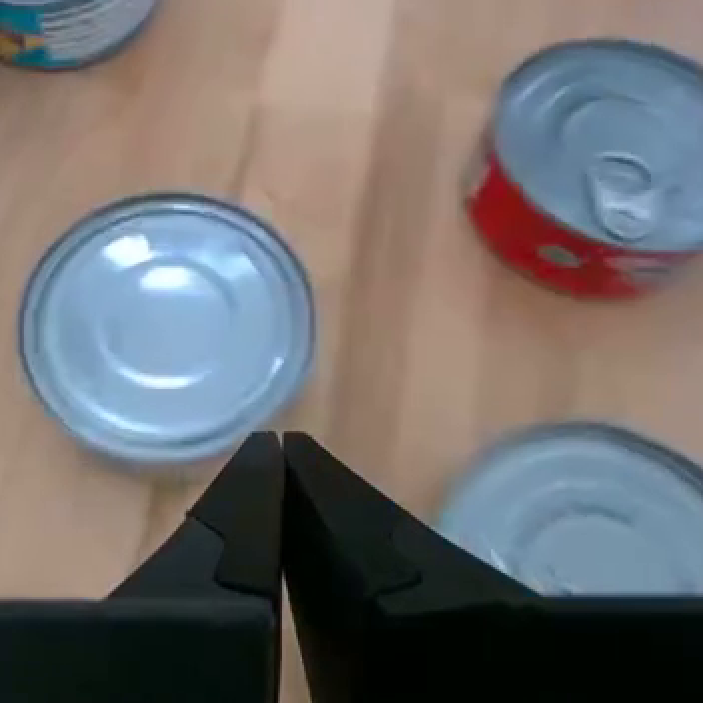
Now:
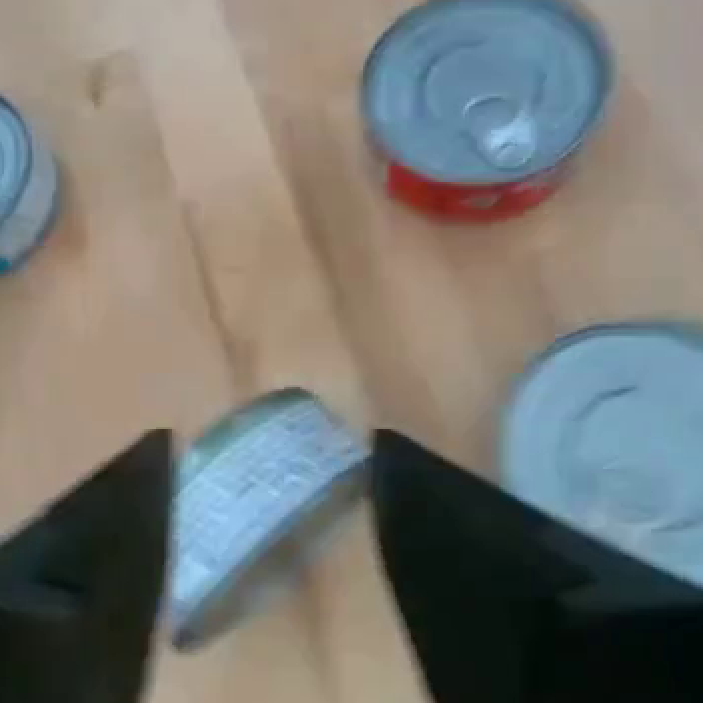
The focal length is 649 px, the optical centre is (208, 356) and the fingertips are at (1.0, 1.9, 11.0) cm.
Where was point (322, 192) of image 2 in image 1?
[400, 172]
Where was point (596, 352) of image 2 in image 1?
[598, 462]
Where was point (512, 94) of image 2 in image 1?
[652, 168]
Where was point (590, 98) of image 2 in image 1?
out of view
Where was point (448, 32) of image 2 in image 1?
[615, 78]
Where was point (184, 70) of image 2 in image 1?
out of view
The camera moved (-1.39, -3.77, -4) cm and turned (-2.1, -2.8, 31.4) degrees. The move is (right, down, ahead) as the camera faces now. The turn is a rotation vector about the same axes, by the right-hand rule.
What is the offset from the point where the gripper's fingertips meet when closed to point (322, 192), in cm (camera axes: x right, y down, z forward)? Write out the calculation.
Same point in image 1: (400, 172)
Lens distortion: small
Corrected for the turn = (400, 172) rotated by (2.1, 2.8, -31.4) degrees = (302, 61)
Parallax in y = 61 - 192 = -131 px
Pixels from centre = 61 - 356 = -295 px
Depth = (focal length * move down - pixels from centre * move ahead) / parallax = (649 * (-3.77) - (-295) * (-4)) / (-131) = (-2446.73 - 1180) / (-131) = -3626.73 / (-131) = 27.7 cm
Right of the camera = (x - centre x) * depth / focal length = (322 - 208) * 27.7 / 649 = 4.9 cm
Down from the camera = (y - centre y) * depth / focal length = (192 - 356) * 27.7 / 649 = -7.0 cm
From the fingertips = (right, down, depth) - fingertips = (4.9, -7.0, 27.7) - (1.0, 1.9, 11.0) = (3.9, -8.9, 16.7) cm
Between the fingers? no
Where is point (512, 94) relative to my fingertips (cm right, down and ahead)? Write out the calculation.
Same point in image 1: (652, 168)
Lens distortion: small
Corrected for the turn = (652, 168) rotated by (2.1, 2.8, -31.4) degrees = (527, -87)
Parallax in y = -87 - 94 = -181 px
Pixels from centre = -87 - 356 = -443 px
Depth = (focal length * move down - pixels from centre * move ahead) / parallax = (649 * (-3.77) - (-443) * (-4)) / (-181) = (-2446.73 - 1772) / (-181) = -4218.73 / (-181) = 23.3 cm
Right of the camera = (x - centre x) * depth / focal length = (512 - 208) * 23.3 / 649 = 10.9 cm
Down from the camera = (y - centre y) * depth / focal length = (94 - 356) * 23.3 / 649 = -9.4 cm
From the fingertips = (right, down, depth) - fingertips = (10.9, -9.4, 23.3) - (1.0, 1.9, 11.0) = (9.9, -11.3, 12.3) cm
Between the fingers? no
